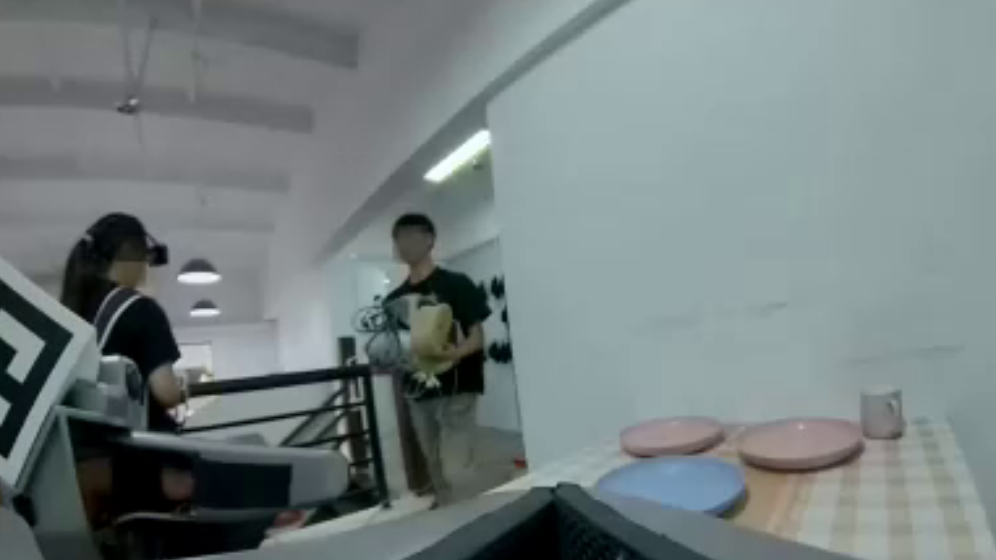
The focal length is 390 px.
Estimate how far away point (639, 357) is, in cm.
115.3
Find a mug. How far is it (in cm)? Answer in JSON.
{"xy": [882, 406], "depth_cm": 60.3}
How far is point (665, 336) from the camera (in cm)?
109.3
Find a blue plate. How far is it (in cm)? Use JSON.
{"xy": [688, 485], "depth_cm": 61.2}
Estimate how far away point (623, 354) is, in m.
1.19
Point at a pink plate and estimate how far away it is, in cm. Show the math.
Position in the image: (654, 438)
Edge pixels: (620, 441), (722, 432)
Size in the image = √((722 - 620)² + (441 - 432)²) = 102 px
True size ≈ 24.6 cm
Distance = focal length × true size / size in the image = 390 × 24.6 / 102 = 94.1 cm
